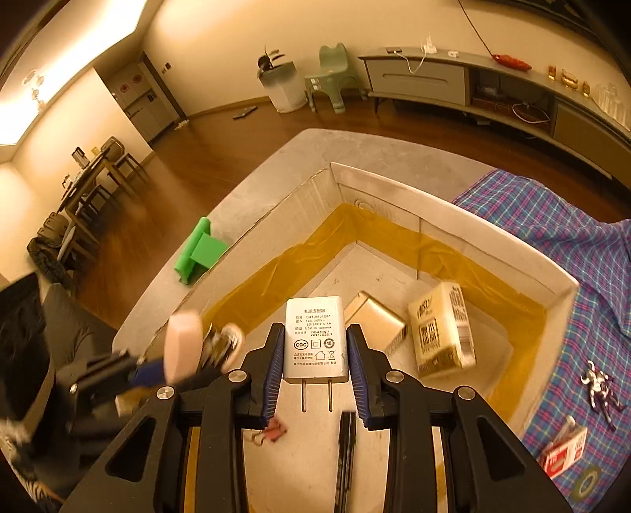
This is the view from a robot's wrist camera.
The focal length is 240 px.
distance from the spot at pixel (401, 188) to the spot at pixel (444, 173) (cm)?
22.6 centimeters.
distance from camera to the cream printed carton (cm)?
17.2 centimeters.
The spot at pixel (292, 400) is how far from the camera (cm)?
22.1 centimeters.
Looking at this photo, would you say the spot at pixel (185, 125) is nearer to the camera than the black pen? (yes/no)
No.
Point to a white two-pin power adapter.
(315, 339)
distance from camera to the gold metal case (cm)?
19.5 centimeters.
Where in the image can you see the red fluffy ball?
No red fluffy ball in this image.
